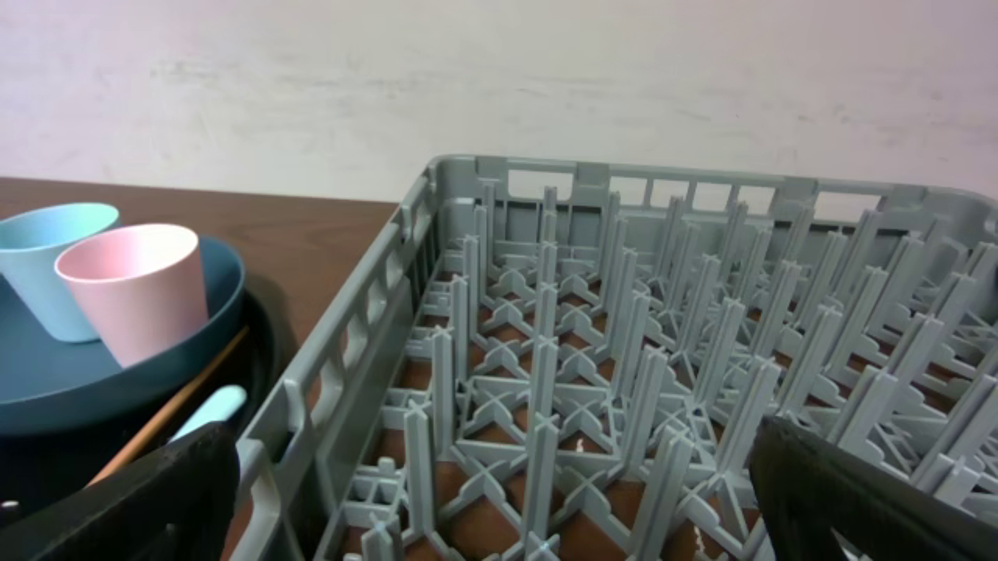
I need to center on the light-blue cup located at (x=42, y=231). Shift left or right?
left
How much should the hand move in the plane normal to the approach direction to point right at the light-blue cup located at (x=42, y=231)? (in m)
left by 0.321, down by 0.045
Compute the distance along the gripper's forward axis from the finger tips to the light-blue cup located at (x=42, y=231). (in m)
0.261
